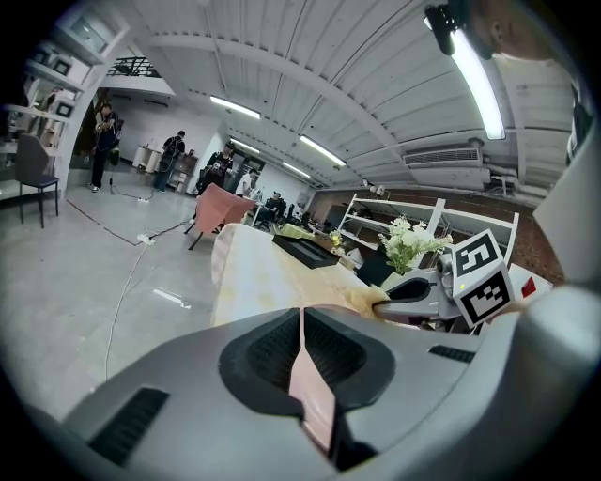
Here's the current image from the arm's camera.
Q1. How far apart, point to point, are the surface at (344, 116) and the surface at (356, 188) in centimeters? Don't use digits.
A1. Two hundred twenty-six centimetres.

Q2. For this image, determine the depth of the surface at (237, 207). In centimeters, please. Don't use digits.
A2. One hundred sixty centimetres.

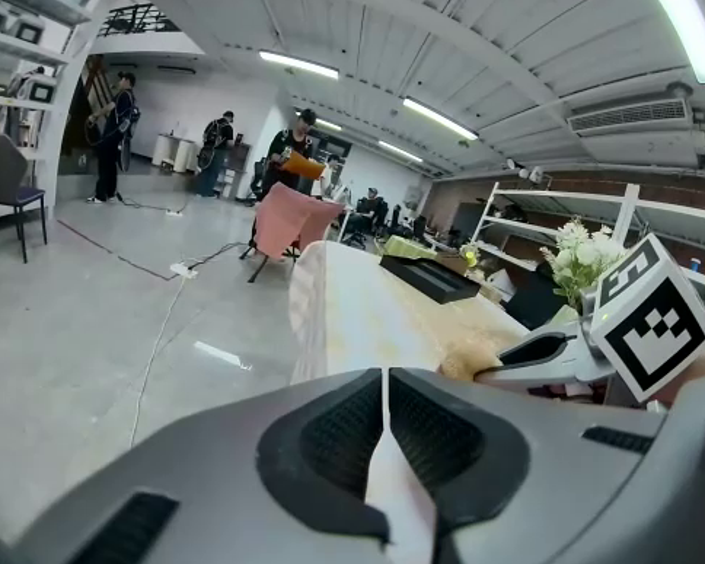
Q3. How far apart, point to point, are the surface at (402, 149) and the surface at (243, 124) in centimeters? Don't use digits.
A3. Three hundred fifty-three centimetres.

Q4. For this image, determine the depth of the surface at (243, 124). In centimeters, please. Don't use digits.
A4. Three hundred eighty-two centimetres.

